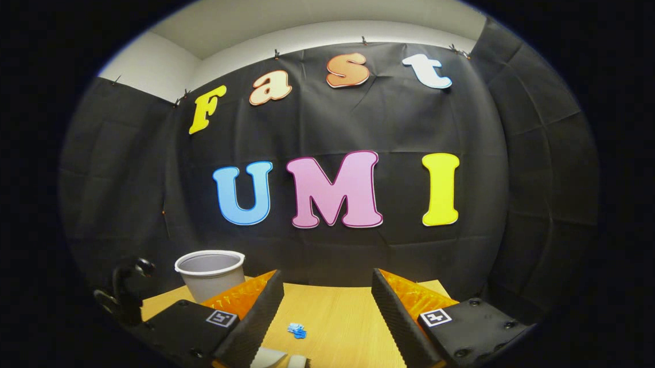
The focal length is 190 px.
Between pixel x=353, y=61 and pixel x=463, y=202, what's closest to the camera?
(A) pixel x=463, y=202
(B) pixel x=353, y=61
A
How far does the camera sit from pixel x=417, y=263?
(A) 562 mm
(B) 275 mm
A
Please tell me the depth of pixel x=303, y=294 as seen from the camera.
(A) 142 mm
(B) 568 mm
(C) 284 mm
B
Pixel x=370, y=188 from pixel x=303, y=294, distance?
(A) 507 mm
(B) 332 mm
A
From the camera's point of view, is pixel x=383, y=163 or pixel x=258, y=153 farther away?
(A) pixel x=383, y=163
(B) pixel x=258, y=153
B
